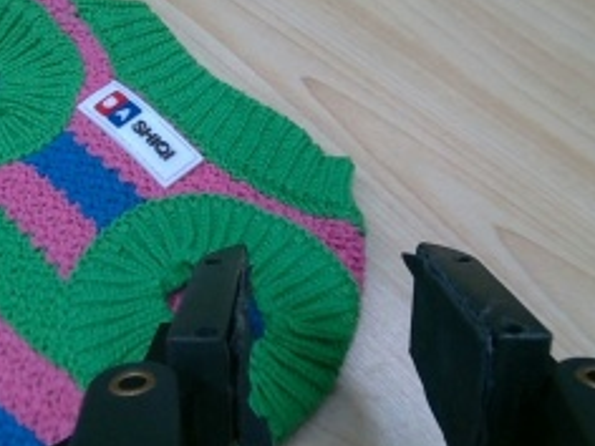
Edge to edge, the white label spans 1.3 cm.
The camera sees the white label at a depth of 15.7 cm.
